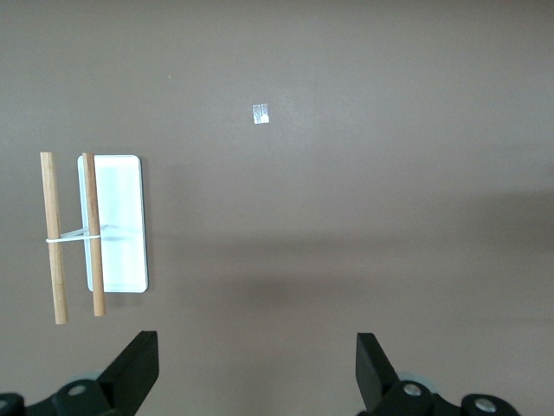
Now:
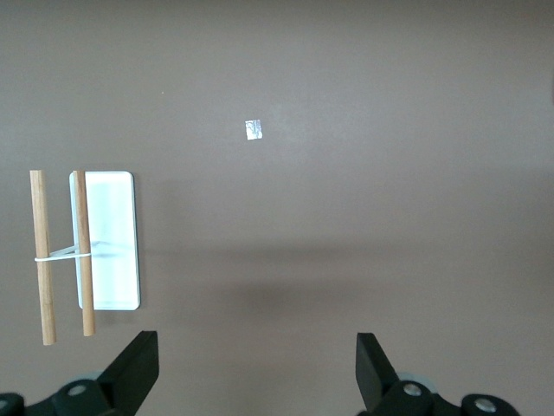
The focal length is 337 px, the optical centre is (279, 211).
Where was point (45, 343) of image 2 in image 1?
[57, 322]
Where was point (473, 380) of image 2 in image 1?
[476, 363]
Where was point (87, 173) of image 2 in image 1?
[96, 157]
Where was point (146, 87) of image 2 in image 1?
[153, 70]
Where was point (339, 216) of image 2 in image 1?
[345, 200]
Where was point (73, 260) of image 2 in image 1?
[82, 242]
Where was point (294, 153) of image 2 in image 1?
[301, 137]
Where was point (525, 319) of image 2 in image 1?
[528, 303]
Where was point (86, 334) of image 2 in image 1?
[96, 314]
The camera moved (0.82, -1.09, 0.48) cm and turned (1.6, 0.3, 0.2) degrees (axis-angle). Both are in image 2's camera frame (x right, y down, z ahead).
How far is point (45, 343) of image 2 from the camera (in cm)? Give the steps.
Same point in image 1: (57, 322)
Lens distortion: small
With the camera's turn undone = (57, 322) rotated by (-1.6, -0.3, -0.2) degrees = (53, 334)
Parallax in y = 334 - 343 = -9 px, too small to triangulate
Depth by eye ≈ 46.9 cm
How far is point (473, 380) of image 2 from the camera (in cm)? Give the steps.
Same point in image 1: (476, 363)
Lens distortion: small
With the camera's turn undone = (476, 363) rotated by (-1.6, -0.3, -0.2) degrees = (477, 373)
Parallax in y = 373 - 380 = -7 px, too small to triangulate
Depth by eye ≈ 58.5 cm
